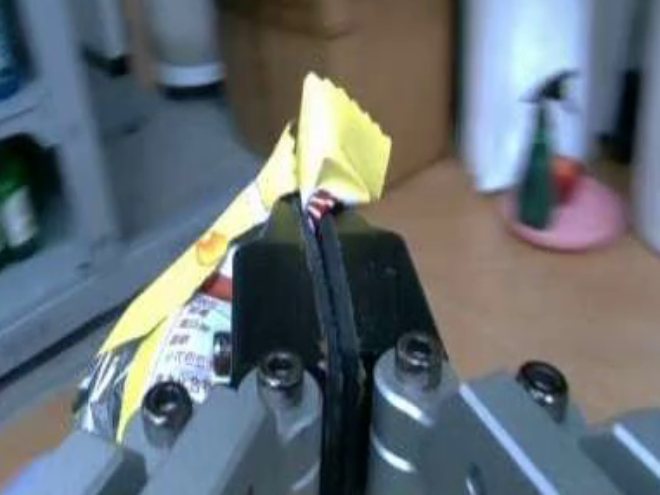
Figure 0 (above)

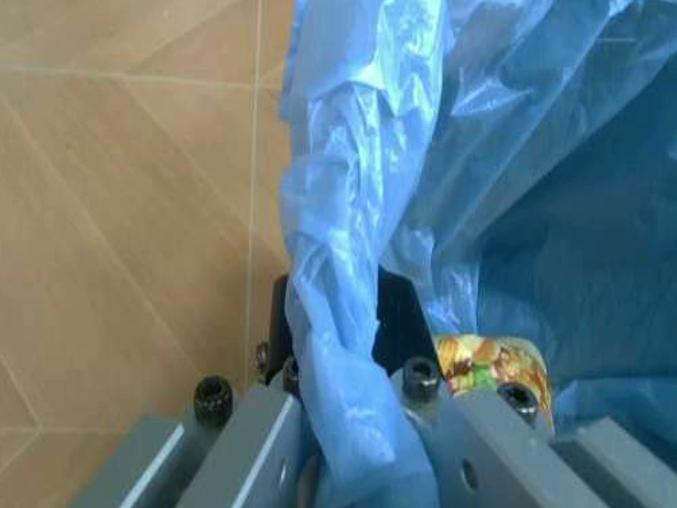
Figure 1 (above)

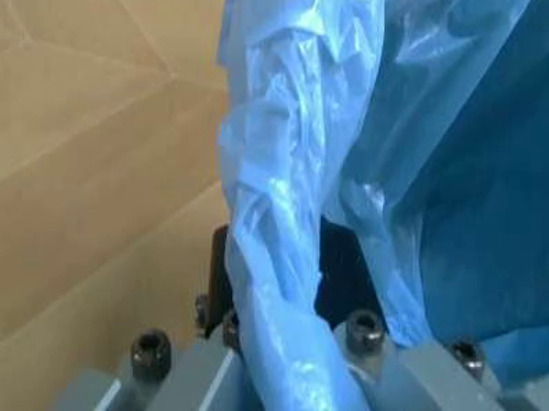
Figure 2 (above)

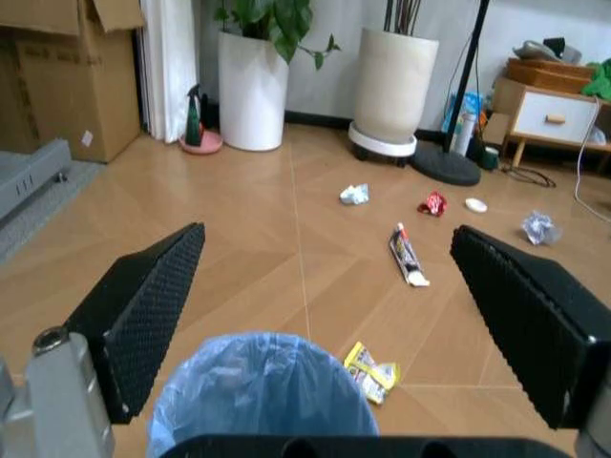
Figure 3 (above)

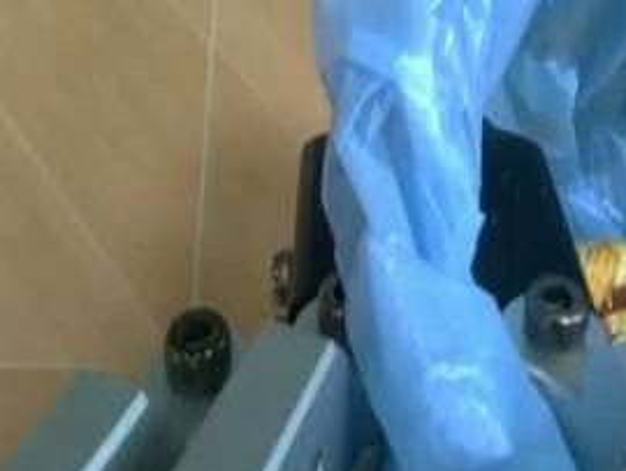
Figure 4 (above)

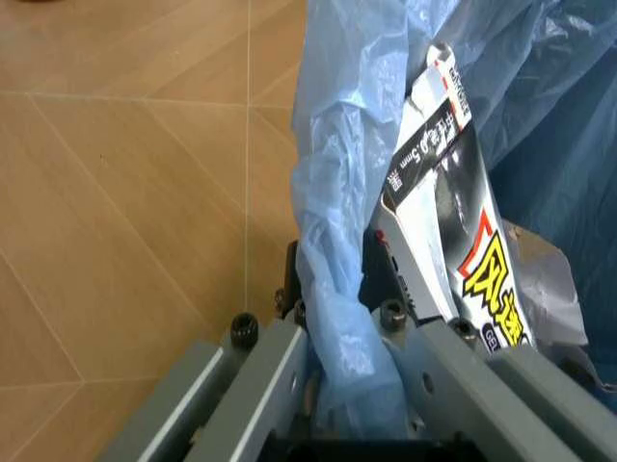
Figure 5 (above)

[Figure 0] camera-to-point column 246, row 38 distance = 133.7 cm
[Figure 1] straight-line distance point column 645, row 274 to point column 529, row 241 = 5.0 cm
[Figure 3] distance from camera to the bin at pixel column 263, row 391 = 44.5 cm
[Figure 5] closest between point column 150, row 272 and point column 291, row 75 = point column 150, row 272
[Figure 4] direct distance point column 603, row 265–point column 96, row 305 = 36.9 cm
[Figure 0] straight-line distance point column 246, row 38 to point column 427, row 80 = 43.3 cm
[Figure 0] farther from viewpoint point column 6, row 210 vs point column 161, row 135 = point column 161, row 135
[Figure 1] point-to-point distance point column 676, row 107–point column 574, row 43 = 4.4 cm
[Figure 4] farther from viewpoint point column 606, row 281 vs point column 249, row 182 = point column 249, row 182
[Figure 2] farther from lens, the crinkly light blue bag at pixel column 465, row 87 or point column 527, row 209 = point column 527, row 209
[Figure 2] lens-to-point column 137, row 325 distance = 46.8 cm
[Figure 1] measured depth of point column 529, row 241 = 24.3 cm
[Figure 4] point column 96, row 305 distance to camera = 50.7 cm
